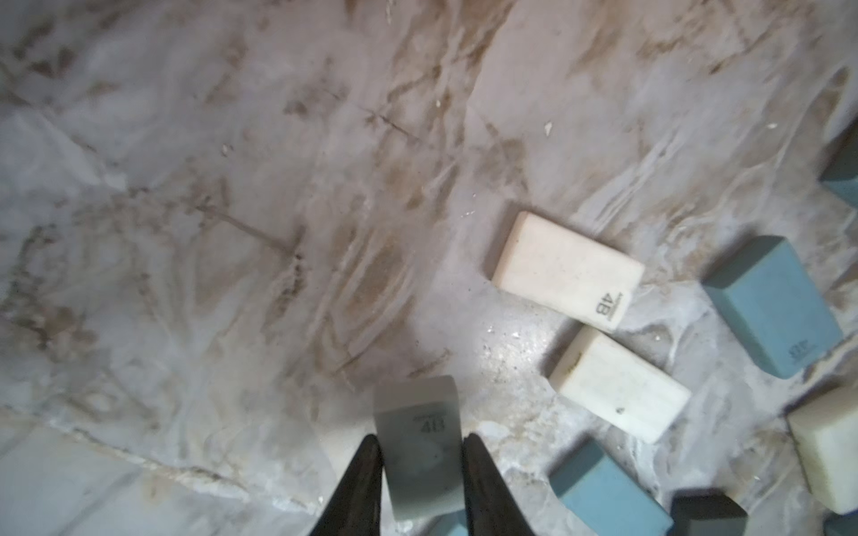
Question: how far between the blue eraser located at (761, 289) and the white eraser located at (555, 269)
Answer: Best guess: 7.0cm.

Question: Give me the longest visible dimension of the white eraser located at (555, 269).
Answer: It's 4.4cm long.

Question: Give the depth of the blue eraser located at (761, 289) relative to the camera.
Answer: The depth is 9.9cm.

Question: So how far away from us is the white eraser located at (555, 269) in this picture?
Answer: The camera is 9.5cm from the white eraser located at (555, 269).

